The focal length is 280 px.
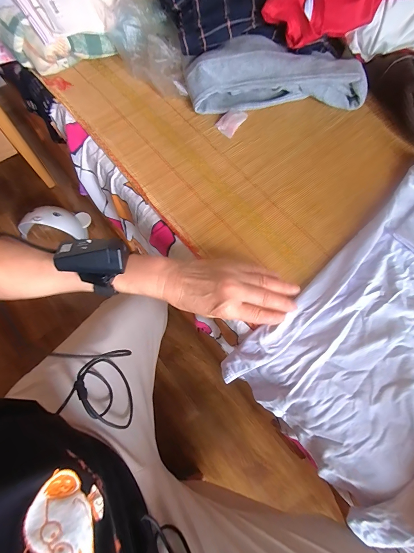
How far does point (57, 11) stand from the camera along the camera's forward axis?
1.460 feet

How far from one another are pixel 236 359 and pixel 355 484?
19.2cm

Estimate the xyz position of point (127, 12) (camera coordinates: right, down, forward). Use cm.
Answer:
(-12.9, -43.1, 46.6)

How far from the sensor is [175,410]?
73.3 centimetres

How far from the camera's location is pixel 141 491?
1.369 ft

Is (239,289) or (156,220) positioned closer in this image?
(239,289)

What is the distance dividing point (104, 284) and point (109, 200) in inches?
10.87

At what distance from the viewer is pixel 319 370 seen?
34.6 centimetres

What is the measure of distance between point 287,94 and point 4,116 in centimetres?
68.4

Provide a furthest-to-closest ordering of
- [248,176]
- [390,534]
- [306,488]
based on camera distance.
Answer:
[306,488] → [248,176] → [390,534]

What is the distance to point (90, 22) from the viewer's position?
1.574 feet

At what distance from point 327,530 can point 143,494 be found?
0.870 feet

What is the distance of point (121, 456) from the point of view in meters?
0.43

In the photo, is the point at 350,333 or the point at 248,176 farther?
the point at 248,176

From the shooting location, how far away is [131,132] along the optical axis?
48.1 cm

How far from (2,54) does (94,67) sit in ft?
0.54

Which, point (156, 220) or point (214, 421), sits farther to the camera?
point (214, 421)

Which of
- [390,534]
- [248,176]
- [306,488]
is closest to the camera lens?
[390,534]

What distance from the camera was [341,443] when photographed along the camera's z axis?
32.5 cm

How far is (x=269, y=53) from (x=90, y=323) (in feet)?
1.94

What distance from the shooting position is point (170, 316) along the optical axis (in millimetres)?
786

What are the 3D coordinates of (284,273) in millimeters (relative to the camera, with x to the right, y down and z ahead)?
(109, -4, 398)

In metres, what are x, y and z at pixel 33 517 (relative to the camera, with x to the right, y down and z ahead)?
(-0.117, 0.162, 0.192)
